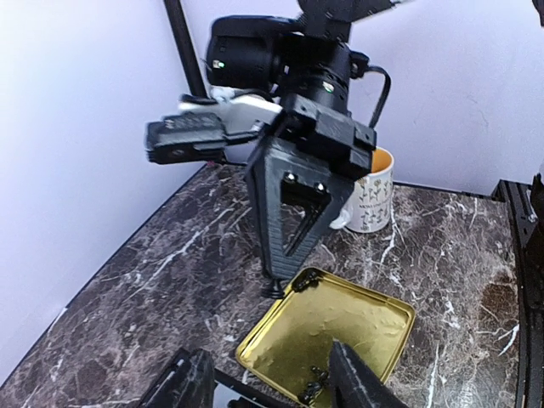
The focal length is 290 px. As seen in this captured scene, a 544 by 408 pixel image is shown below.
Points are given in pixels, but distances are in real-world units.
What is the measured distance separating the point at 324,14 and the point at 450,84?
0.403 meters

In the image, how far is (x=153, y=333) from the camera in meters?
0.386

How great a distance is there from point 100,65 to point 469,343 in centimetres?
76.0

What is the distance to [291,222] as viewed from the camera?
20.11 inches

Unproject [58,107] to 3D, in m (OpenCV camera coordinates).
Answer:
(-0.374, -0.176, 0.416)

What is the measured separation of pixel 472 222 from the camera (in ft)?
1.366

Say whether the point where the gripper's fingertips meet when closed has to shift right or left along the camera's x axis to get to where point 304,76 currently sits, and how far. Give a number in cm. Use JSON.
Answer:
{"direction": "right", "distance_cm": 2.8}

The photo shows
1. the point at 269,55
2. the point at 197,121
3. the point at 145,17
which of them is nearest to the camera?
the point at 197,121

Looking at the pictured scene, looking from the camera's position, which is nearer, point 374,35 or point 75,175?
point 374,35

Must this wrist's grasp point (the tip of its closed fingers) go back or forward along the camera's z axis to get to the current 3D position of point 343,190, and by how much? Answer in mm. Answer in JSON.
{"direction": "forward", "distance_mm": 95}

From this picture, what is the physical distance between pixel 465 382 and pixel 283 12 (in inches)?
26.54

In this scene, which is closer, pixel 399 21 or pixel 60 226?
pixel 399 21

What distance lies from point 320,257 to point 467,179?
0.380 m

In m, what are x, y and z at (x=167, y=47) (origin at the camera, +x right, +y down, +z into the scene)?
(-0.235, -0.378, 0.603)

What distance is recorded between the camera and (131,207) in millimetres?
605

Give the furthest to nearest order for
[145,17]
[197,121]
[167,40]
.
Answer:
1. [167,40]
2. [145,17]
3. [197,121]

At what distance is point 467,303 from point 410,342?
0.102 meters

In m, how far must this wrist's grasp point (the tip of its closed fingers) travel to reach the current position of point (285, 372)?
0.261

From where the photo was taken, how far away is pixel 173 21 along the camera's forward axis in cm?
58.5

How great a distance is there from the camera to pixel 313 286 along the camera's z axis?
0.401 m

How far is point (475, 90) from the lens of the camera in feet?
1.339

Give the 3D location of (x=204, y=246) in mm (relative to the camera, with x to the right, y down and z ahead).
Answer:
(-109, 74, 516)

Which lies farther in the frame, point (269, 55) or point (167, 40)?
point (167, 40)

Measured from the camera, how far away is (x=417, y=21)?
389 mm

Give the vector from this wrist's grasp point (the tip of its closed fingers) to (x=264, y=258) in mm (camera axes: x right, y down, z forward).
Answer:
(-3, -21, 85)

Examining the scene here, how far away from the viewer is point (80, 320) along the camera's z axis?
0.421 metres

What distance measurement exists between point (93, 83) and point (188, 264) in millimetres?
396
